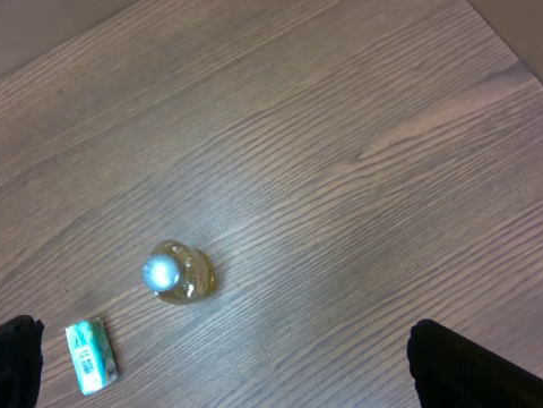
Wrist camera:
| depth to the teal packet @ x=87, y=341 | 40 centimetres |
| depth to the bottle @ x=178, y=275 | 37 centimetres |
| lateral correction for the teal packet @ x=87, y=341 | left |
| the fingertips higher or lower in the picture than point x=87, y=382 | higher |
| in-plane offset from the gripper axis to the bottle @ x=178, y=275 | 6 centimetres left, then 15 centimetres down |
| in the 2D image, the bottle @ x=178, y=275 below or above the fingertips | above |
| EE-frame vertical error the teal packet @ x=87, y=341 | 24 centimetres down |
